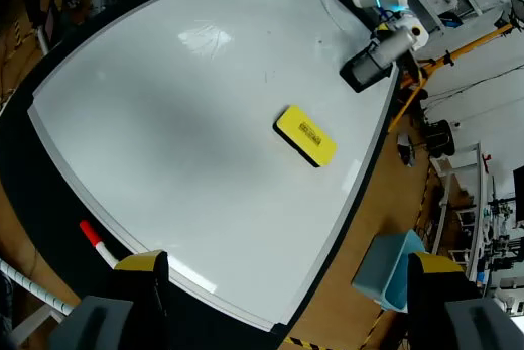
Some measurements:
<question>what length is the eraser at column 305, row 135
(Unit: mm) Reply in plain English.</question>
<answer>It comes to about 115 millimeters.</answer>
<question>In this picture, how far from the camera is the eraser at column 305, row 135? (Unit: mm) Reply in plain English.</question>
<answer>Around 342 millimeters.</answer>
